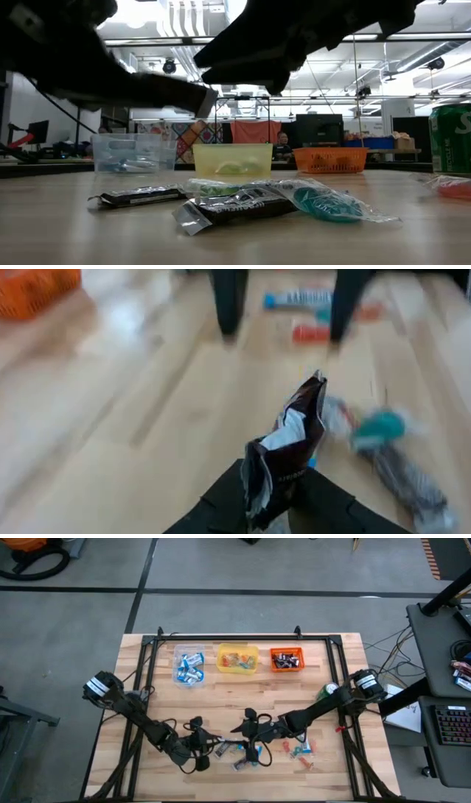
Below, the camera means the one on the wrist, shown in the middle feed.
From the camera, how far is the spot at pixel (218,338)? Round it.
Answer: Seen from the camera, the spot at pixel (218,338) lies at a depth of 35cm.
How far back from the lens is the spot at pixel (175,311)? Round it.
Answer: The distance from the camera to the spot at pixel (175,311) comes out to 41cm.
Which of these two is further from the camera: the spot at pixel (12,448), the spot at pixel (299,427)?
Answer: Out of the spot at pixel (12,448) and the spot at pixel (299,427), the one further from the camera is the spot at pixel (12,448).
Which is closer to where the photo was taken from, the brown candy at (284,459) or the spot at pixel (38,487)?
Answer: When the brown candy at (284,459) and the spot at pixel (38,487) are compared by distance to the camera, the closer is the brown candy at (284,459).
